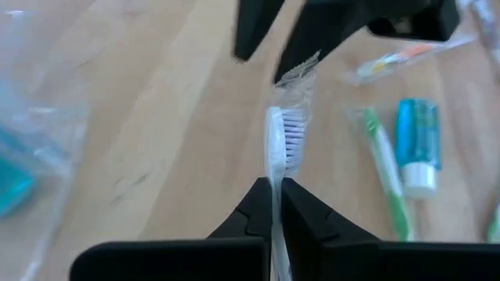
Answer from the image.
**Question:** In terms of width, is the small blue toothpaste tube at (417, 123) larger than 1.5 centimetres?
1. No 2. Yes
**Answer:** 2. Yes

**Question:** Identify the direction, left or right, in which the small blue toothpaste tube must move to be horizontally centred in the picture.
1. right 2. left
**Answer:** 2. left

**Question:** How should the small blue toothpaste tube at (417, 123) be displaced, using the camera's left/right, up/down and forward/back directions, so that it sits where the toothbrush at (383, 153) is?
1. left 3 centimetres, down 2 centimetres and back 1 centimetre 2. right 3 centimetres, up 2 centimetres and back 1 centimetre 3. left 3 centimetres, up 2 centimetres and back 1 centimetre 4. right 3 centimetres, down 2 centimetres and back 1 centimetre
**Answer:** 1. left 3 centimetres, down 2 centimetres and back 1 centimetre

